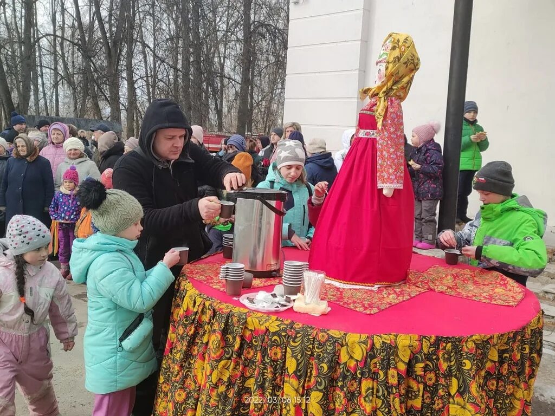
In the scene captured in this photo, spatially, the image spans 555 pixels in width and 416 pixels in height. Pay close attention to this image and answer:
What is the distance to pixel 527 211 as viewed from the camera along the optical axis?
2.39 m

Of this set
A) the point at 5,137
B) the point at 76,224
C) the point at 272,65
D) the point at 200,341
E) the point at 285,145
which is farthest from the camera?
the point at 272,65

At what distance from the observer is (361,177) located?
1983 millimetres

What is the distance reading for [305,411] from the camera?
1502 mm

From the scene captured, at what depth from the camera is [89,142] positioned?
10.9m

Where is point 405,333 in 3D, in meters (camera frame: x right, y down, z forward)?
(0.45, 0.44, 1.50)

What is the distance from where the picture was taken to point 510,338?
1617mm

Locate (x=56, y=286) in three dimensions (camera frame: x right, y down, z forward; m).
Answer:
(-1.23, 0.44, 2.38)

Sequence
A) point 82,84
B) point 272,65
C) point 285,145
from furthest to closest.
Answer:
point 82,84, point 272,65, point 285,145

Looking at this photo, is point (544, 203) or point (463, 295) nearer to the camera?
point (463, 295)

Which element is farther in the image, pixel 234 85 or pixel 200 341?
pixel 234 85

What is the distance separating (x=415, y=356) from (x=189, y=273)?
3.74 ft

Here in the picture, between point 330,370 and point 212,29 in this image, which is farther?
point 212,29

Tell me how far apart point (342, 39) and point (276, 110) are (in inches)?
275

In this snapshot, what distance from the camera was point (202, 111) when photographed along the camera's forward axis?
45.0 ft

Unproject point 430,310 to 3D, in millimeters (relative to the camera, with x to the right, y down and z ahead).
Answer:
(630, 422, 1764)

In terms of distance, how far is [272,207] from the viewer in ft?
6.57

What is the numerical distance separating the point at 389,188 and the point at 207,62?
12.4 meters

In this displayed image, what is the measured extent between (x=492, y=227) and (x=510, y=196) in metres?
0.21

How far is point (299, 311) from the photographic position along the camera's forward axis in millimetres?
1662

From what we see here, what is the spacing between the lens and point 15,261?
226cm

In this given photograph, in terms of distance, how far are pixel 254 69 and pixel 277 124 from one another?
1.85 metres

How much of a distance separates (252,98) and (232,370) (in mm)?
12180
